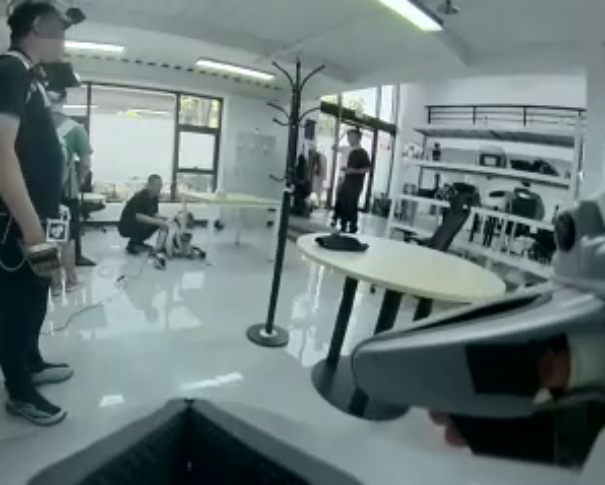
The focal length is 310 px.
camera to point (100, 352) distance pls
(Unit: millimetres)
1365
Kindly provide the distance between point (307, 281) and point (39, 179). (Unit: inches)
107.4
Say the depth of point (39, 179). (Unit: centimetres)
72.9
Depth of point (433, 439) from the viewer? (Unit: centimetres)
131.2
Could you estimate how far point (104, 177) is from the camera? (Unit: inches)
168.8
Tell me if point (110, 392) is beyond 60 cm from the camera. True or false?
true
